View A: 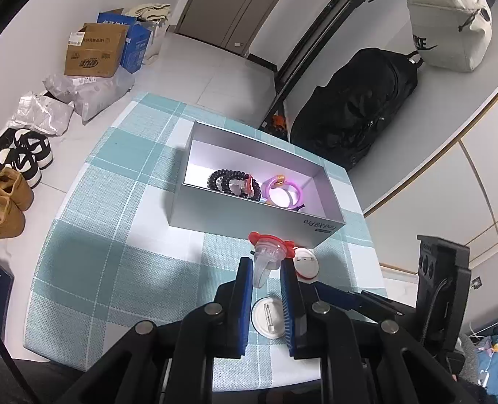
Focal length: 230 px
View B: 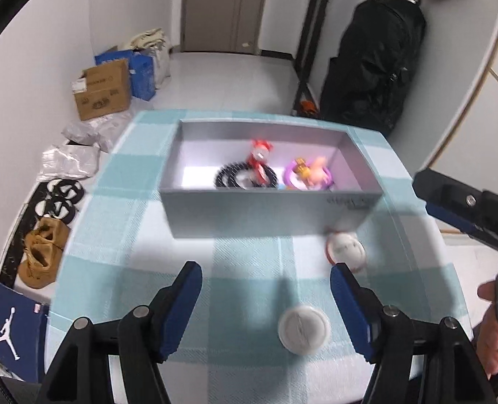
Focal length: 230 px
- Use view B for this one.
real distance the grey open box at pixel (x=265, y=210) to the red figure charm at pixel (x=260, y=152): 8.3 cm
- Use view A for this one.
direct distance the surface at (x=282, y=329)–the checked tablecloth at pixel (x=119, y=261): 16.0 cm
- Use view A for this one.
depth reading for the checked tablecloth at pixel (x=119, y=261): 16.4 cm
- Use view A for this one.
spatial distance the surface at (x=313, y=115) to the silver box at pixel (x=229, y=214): 52.6 cm
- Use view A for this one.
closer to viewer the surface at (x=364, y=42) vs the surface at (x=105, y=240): The surface at (x=105, y=240)
